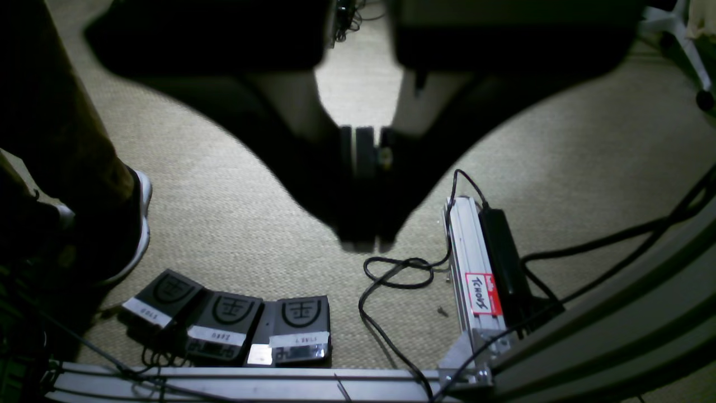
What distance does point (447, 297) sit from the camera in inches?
23.61

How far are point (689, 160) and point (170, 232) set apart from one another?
4.764 feet

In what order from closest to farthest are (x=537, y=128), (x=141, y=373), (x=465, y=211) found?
(x=141, y=373) < (x=465, y=211) < (x=537, y=128)

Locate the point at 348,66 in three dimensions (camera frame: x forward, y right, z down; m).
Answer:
(1.109, -0.032, -0.499)

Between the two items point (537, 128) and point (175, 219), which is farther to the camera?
point (537, 128)

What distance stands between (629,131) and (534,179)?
442mm

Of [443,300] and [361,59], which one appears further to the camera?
[361,59]

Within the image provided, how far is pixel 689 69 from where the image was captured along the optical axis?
1240mm

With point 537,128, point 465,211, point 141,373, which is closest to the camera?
point 141,373

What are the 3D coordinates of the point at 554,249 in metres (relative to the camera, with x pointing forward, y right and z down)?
(0.693, 0.452, 0.110)

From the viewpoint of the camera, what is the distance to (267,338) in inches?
20.59

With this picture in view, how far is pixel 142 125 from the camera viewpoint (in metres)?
0.92

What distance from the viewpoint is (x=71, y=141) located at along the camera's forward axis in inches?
20.04

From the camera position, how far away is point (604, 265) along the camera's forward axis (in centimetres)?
66.7

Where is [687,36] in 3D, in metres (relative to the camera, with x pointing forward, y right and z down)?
(1.242, 1.443, -0.721)

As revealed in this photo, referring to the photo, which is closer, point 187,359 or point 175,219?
point 187,359

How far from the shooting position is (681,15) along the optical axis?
123.1 centimetres

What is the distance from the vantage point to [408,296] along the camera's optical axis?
59.8cm

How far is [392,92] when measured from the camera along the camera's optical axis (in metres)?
1.01

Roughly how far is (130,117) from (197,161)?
1.063 feet

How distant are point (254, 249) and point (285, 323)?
195mm

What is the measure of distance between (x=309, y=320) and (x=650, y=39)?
6.517 feet

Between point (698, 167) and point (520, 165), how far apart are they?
551 millimetres
